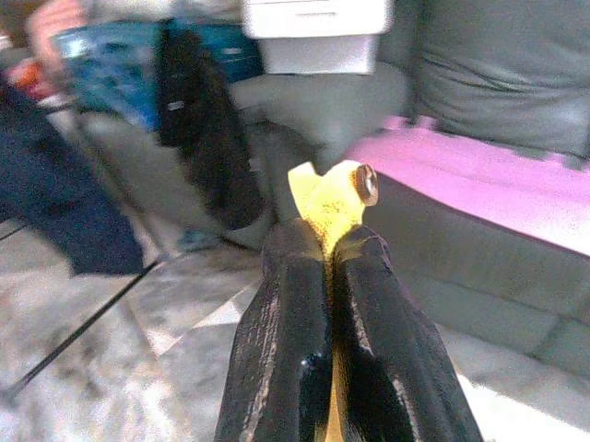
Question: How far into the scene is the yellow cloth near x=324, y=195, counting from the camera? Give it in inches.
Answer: Around 3.7 inches

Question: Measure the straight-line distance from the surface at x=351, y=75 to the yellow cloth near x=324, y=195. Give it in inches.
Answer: Around 41.5 inches

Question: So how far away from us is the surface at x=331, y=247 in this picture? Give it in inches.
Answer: Around 3.4 inches

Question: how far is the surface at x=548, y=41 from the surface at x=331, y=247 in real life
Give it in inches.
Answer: Around 46.0 inches

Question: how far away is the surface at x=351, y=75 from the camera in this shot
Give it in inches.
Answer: Around 41.5 inches

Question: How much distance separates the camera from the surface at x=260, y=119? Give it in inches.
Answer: Around 36.9 inches

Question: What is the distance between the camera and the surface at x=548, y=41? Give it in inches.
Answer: Around 37.3 inches

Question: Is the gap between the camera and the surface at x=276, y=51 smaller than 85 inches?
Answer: Yes

